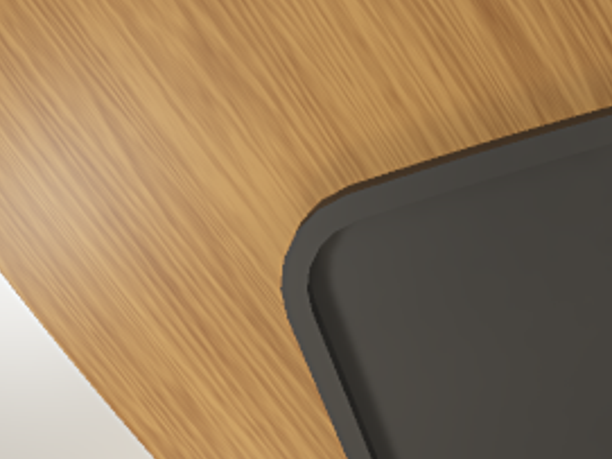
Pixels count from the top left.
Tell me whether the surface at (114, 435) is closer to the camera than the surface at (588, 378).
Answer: No.
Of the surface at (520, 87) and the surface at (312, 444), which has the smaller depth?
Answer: The surface at (520, 87).
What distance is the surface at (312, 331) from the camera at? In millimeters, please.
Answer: 212 millimeters.
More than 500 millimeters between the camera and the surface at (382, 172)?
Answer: No.
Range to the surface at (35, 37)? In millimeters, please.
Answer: 205 millimeters.
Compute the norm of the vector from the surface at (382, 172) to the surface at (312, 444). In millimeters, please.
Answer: 99 millimeters.
